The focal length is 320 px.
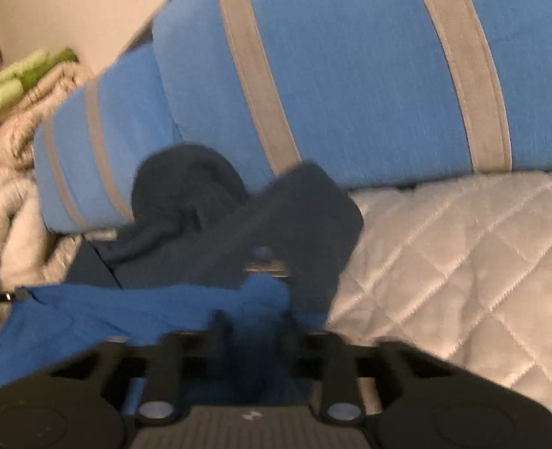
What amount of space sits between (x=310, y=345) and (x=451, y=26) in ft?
0.867

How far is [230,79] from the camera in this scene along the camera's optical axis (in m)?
0.352

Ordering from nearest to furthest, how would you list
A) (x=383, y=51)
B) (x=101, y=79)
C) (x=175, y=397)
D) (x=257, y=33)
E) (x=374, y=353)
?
(x=175, y=397)
(x=374, y=353)
(x=383, y=51)
(x=257, y=33)
(x=101, y=79)

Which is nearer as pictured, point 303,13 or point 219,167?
point 303,13

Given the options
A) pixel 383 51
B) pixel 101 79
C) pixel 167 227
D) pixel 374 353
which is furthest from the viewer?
pixel 101 79

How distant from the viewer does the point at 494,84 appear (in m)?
0.205

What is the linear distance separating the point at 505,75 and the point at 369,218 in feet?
0.594

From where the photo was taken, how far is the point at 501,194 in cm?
21.4

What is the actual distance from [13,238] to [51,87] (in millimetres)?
516

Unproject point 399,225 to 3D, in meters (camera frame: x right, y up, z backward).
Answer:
(0.100, 0.000, -0.251)

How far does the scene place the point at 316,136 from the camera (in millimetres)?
324

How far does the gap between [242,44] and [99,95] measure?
34.6 cm

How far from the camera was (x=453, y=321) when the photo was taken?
0.168 m

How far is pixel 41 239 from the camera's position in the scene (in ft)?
2.352

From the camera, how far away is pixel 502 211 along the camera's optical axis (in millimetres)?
199

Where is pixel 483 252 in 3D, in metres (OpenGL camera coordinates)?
(0.138, -0.016, -0.185)

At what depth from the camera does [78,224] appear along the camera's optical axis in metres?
0.685

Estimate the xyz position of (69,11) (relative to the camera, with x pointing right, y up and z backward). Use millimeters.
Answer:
(-692, 764, -782)

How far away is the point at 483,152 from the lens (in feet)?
0.782

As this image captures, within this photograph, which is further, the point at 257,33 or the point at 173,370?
the point at 257,33

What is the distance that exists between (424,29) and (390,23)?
0.031 m

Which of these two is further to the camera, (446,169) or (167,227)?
(167,227)

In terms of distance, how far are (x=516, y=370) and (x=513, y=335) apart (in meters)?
0.021
